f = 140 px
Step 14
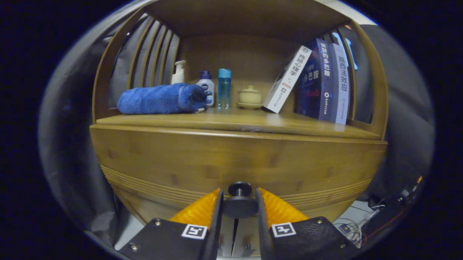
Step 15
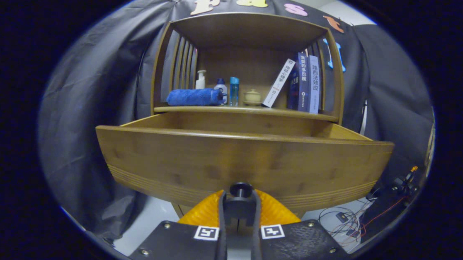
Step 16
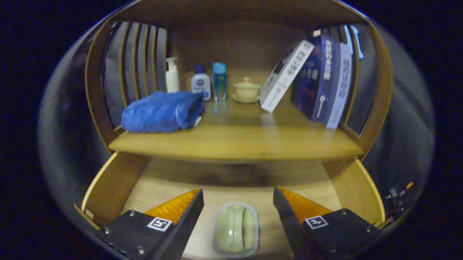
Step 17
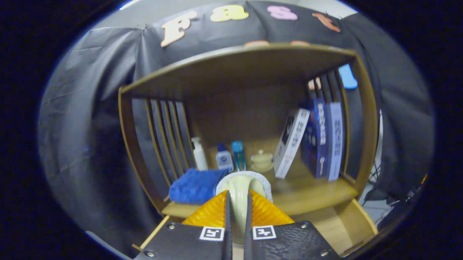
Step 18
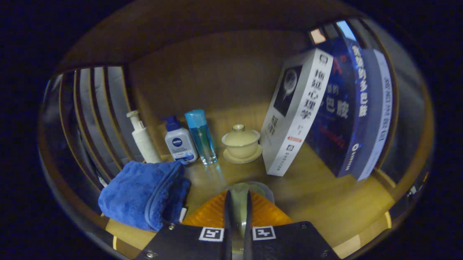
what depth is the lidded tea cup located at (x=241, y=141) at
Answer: 25.7 cm.
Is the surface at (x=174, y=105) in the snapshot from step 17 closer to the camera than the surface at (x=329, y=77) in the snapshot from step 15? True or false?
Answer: True.
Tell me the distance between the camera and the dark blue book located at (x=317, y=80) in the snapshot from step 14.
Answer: 27.2 cm.
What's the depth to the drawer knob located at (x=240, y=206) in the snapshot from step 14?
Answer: 10.8 cm.
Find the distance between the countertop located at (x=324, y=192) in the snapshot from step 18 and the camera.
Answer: 15.7 cm.
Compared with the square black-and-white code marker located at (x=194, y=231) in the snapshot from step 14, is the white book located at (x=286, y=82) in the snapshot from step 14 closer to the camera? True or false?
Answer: False.
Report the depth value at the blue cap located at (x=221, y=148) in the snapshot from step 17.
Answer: 50.9 cm.
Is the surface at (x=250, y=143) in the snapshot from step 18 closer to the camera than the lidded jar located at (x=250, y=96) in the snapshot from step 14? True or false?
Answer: True.
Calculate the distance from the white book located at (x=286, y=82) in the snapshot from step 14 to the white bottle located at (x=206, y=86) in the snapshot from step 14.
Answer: 23.7 cm.
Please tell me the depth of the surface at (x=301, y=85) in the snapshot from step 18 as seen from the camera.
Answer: 16.9 cm.
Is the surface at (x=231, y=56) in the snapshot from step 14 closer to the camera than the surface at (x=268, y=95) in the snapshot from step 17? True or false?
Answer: True.
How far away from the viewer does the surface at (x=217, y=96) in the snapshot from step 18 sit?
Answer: 32.5 cm.
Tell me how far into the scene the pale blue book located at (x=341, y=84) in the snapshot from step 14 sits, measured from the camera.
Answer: 21.9 cm.
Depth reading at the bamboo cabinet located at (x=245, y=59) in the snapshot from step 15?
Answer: 60.8 cm.
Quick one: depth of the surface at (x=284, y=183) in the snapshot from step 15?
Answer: 14.5 cm.
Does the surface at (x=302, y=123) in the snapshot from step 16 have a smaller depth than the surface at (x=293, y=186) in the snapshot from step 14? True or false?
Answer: False.
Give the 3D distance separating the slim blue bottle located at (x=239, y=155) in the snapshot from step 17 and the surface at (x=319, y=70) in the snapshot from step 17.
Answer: 42.6 cm.
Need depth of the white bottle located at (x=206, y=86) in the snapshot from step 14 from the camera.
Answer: 40.1 cm.
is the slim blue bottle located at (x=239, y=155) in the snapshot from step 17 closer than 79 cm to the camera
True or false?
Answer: True.
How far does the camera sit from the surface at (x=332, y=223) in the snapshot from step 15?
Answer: 32.7 cm.
